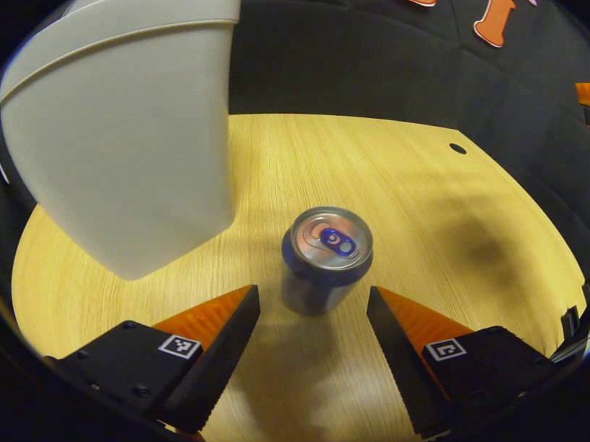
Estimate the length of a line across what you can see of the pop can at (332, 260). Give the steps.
Real size ≈ 5.7 cm
Opposite edges: (284, 260), (372, 260)
Size in pixels = 372 − 284 = 88 px
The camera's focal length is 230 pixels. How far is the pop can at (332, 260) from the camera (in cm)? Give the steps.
Distance from the camera = focal length × real size / size in pixels = 230 × 5.7 / 88 = 14.9 cm
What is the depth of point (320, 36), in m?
0.335
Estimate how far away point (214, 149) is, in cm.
19.2
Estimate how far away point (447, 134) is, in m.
0.598
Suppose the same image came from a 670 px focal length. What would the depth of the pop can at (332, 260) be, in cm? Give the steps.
Distance from the camera = focal length × real size / size in pixels = 670 × 5.7 / 88 = 43.4 cm
